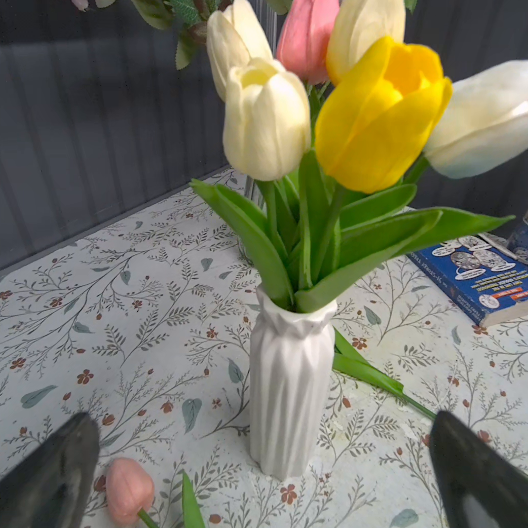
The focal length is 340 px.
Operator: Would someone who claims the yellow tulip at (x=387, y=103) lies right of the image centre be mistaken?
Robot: no
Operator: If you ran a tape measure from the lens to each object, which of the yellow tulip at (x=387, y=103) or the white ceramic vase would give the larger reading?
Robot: the white ceramic vase
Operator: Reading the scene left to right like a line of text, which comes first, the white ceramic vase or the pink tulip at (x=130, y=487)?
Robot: the pink tulip
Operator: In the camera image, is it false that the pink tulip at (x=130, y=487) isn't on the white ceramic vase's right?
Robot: no
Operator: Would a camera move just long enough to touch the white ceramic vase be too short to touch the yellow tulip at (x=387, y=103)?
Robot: no
